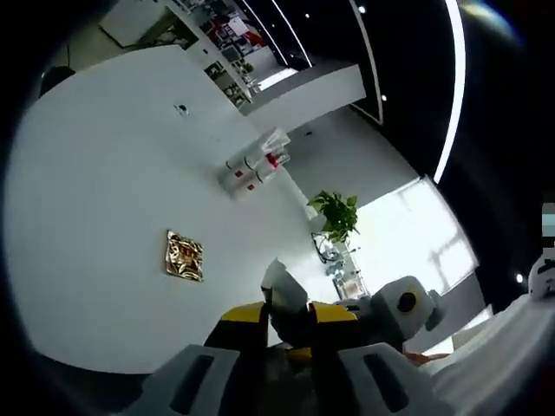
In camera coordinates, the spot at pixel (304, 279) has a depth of 0.64 m.
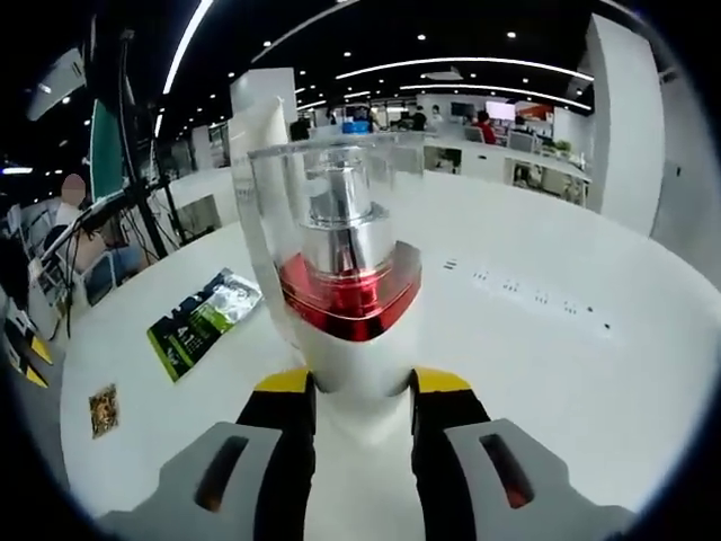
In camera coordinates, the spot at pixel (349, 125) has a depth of 2.56 m.
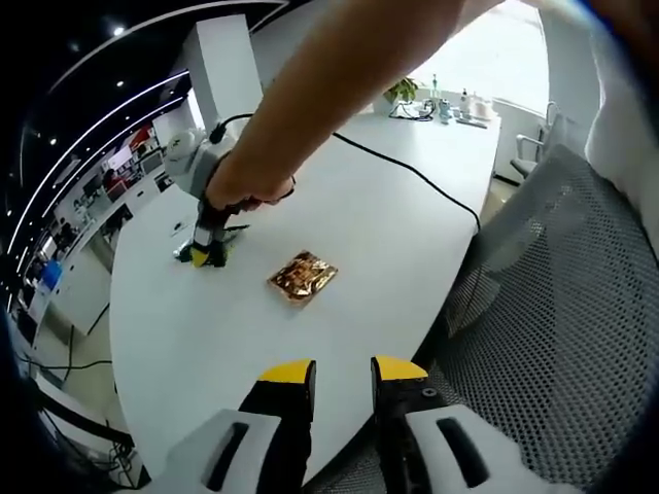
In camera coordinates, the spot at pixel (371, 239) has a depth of 0.28 m.
